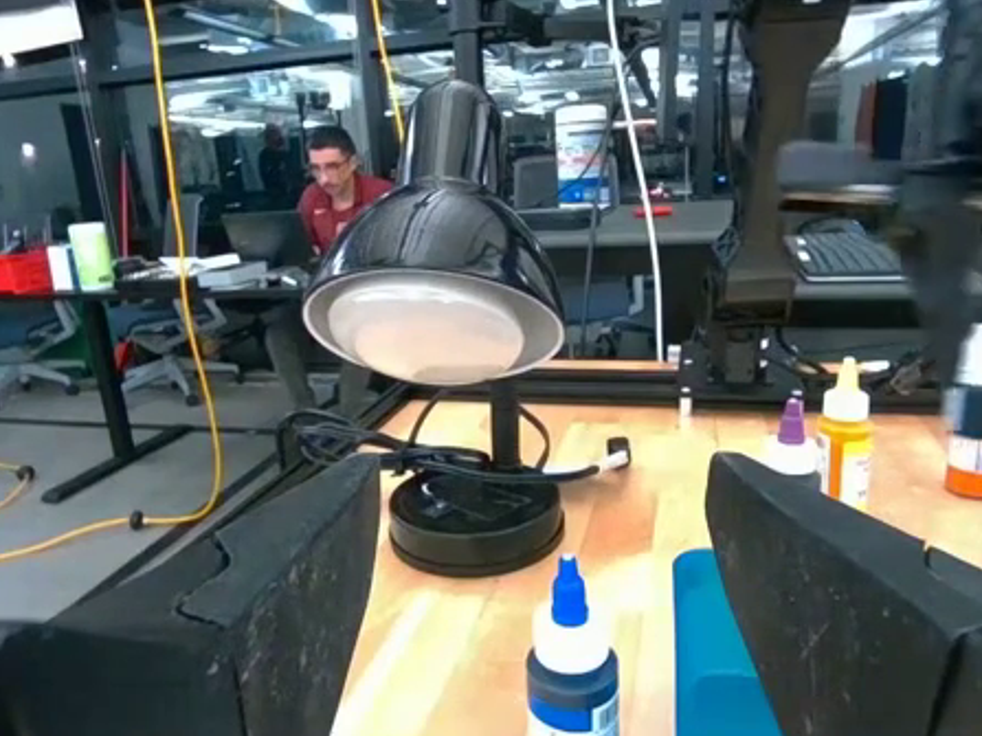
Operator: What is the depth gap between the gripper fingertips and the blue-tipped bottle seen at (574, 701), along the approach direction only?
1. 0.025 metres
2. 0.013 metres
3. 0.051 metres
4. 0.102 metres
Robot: 4
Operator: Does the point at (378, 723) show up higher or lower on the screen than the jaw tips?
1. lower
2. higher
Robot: 1
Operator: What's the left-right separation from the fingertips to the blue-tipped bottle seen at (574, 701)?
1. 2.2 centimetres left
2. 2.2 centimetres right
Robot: 2
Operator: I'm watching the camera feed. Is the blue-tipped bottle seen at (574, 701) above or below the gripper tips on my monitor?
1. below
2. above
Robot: 1
